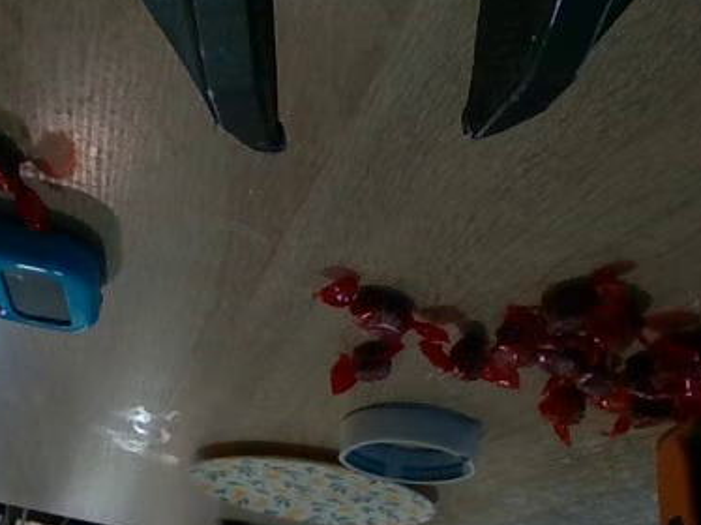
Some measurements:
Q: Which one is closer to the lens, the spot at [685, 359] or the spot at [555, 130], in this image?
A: spot at [555, 130]
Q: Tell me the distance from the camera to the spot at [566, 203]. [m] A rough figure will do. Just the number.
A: 0.23
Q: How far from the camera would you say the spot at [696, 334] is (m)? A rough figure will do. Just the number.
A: 0.30
